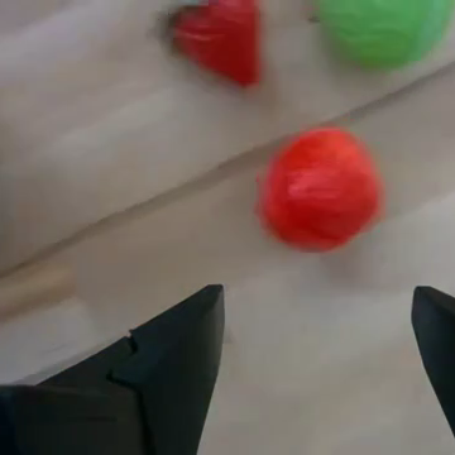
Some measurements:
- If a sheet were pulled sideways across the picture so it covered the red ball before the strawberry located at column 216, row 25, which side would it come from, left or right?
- right
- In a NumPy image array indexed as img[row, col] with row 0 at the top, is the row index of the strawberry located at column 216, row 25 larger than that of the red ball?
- no
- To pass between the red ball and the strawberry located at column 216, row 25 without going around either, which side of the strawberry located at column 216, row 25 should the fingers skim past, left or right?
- right
